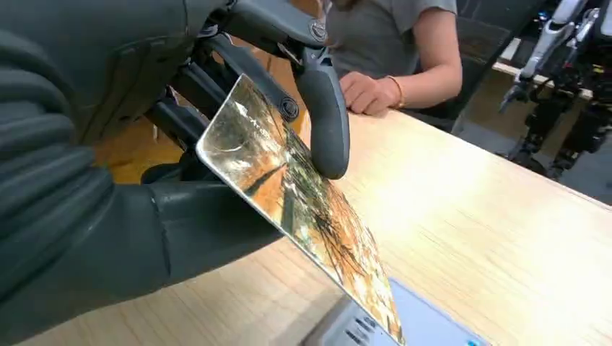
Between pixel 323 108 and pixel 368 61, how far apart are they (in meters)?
0.65

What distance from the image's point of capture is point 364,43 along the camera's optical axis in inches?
27.80

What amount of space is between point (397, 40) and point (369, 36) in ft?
0.21

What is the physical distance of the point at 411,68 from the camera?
2.392 feet

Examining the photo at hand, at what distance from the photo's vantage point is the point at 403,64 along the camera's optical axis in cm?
71.9

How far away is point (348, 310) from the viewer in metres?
0.14

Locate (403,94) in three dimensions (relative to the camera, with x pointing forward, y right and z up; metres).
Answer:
(0.526, 0.152, 0.142)

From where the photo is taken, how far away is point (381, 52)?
0.70 m

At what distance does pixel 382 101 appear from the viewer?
0.47 meters

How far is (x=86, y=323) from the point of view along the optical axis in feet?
0.45

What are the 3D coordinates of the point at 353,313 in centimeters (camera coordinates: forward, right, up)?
(13.4, 1.7, -5.8)

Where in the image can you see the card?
(302, 202)

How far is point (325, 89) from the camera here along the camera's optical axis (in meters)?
0.14
